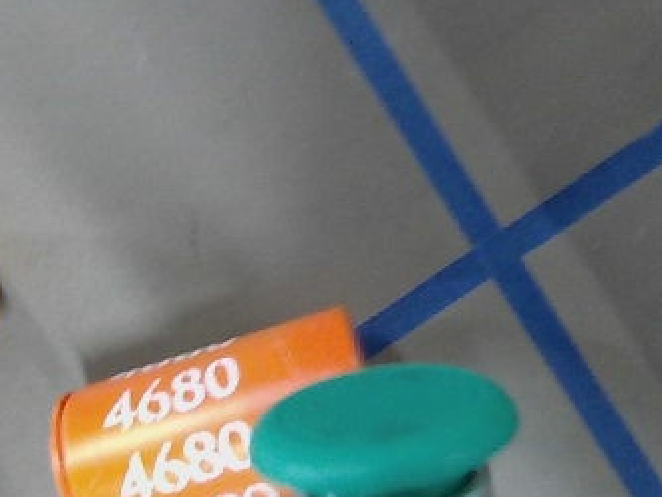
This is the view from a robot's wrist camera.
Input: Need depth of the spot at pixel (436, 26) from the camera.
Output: Somewhere near 10.0 inches.
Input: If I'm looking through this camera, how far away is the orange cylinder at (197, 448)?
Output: 8.9 inches from the camera.
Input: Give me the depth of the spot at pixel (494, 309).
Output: About 10.3 inches from the camera.
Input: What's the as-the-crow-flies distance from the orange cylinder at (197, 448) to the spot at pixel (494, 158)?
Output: Around 4.4 inches.
